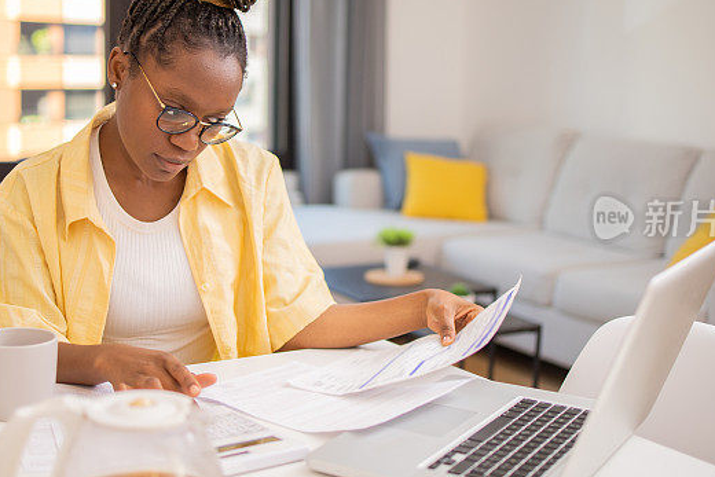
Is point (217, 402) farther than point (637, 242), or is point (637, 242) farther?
point (637, 242)

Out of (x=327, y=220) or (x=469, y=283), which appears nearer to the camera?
(x=469, y=283)

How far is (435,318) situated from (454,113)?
4.22 meters

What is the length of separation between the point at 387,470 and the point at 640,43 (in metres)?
3.74

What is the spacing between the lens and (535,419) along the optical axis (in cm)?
109

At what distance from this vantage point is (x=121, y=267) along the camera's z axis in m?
1.43

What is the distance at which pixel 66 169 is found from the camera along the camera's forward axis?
1.38 metres

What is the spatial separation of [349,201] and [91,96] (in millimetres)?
1351

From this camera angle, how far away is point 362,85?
16.6ft

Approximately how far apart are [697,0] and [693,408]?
3025mm

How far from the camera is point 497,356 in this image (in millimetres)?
4015

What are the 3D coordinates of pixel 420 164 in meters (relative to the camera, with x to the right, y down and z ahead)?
(0.31, -0.36, 4.74)

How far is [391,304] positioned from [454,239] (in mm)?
2824

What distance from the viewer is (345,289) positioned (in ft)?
10.9

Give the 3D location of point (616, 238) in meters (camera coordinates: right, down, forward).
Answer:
(1.08, 0.00, 4.04)

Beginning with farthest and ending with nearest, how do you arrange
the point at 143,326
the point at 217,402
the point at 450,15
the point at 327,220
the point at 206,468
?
the point at 450,15, the point at 327,220, the point at 143,326, the point at 217,402, the point at 206,468

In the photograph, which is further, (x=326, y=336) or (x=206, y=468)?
(x=326, y=336)

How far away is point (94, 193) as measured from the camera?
1.42 metres

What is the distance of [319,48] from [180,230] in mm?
3571

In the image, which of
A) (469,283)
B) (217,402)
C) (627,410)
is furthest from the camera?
(469,283)

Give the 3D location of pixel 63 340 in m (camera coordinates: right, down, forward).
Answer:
(-0.38, 0.13, 1.25)

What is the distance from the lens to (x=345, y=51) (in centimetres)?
502

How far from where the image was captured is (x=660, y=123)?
4.23 m
